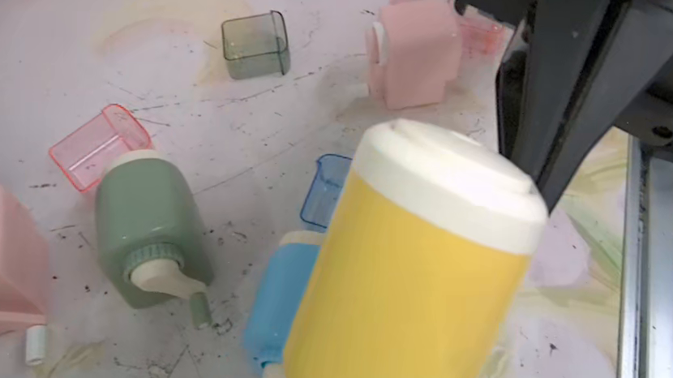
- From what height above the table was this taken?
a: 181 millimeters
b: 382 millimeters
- b: 382 millimeters
